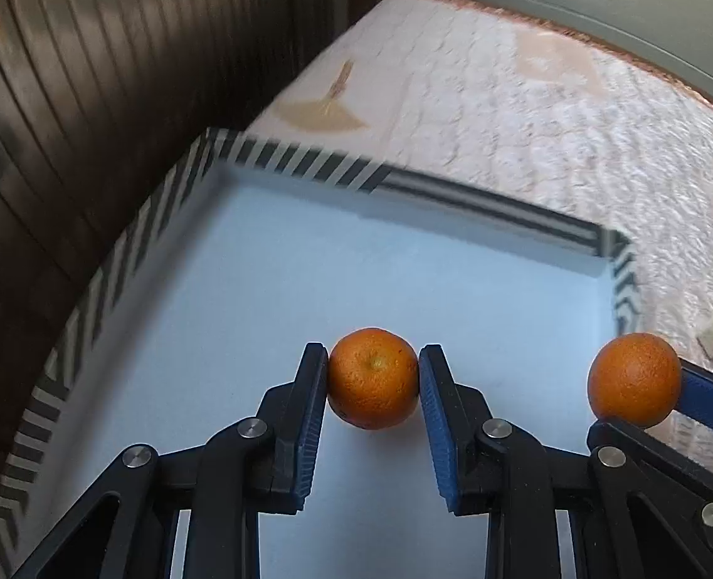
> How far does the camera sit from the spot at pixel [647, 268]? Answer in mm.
186 mm
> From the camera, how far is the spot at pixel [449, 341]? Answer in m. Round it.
0.17 m
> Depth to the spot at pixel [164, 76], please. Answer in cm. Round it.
28 cm
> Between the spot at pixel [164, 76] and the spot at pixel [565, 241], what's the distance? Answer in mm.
339 mm
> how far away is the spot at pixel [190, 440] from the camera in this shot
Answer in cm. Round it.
14 cm
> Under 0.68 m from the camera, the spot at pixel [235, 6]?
yes
